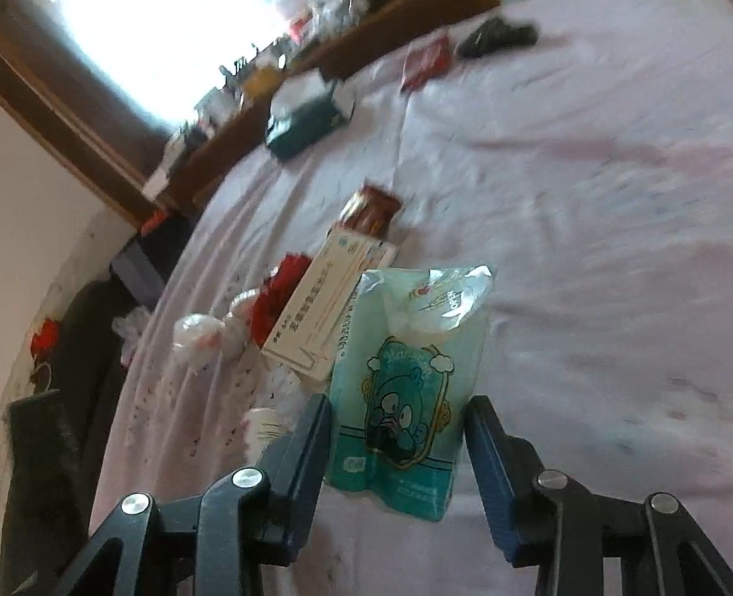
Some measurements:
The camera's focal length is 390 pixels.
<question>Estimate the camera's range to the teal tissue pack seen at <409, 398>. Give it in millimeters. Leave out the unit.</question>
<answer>111</answer>
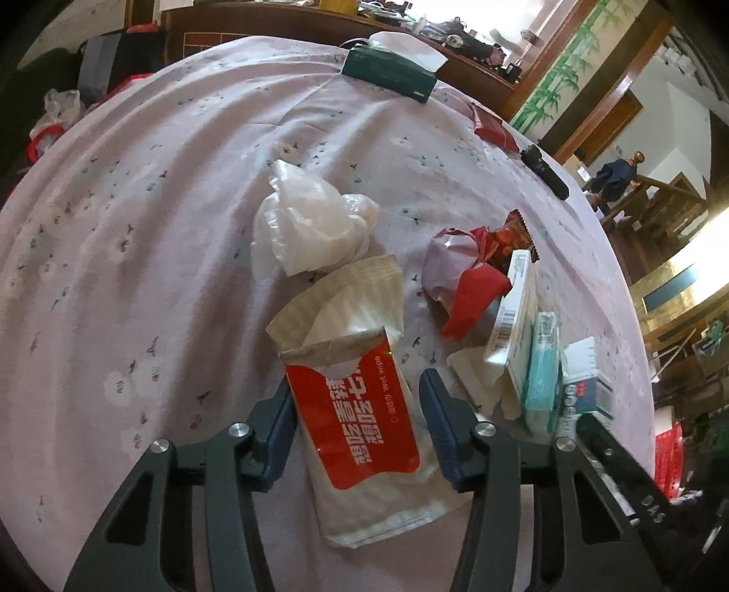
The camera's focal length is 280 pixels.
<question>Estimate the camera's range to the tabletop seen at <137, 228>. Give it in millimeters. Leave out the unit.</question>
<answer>125</answer>
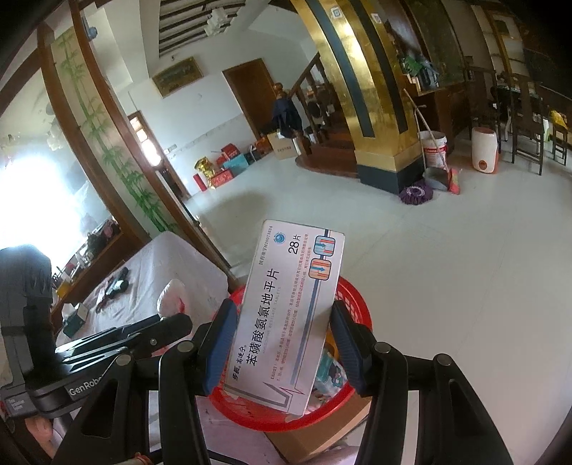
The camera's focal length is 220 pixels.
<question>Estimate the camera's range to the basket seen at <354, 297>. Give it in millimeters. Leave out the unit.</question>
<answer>226</answer>
